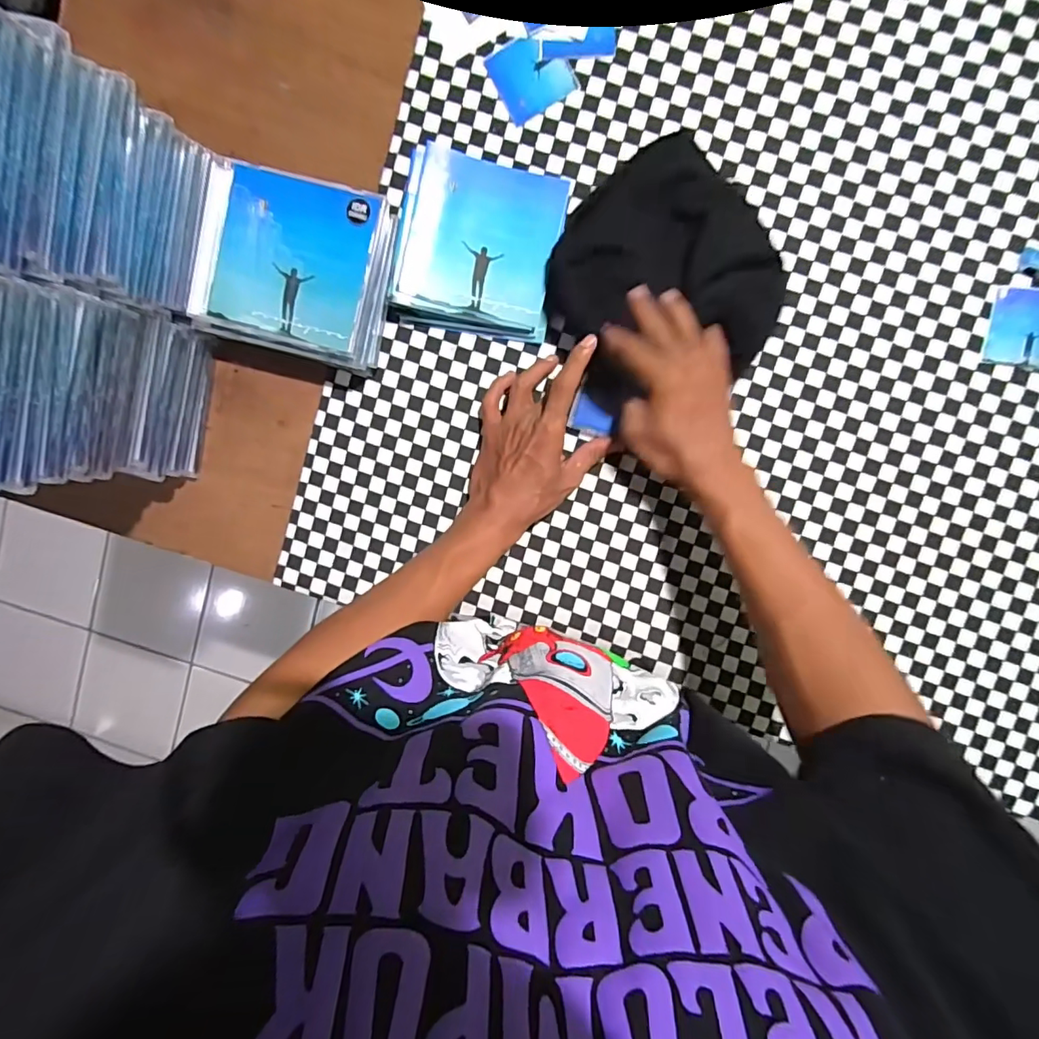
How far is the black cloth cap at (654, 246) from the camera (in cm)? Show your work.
Edge pixels: (638, 151), (739, 378)
True size ≈ 20.8 cm
Apparent size = √((739 - 638)² + (378 - 151)²) = 248 px
Focal length ≈ 510 px
Distance from the camera = focal length · true size / apparent size = 510 · 20.8 / 248 = 42.8 cm
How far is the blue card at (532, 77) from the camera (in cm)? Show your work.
Edge pixels: (502, 101), (568, 63)
True size ≈ 6.5 cm
Apparent size = √((568 - 502)² + (101 - 63)²) = 76 px
Distance from the camera = focal length · true size / apparent size = 510 · 6.5 / 76 = 43.6 cm
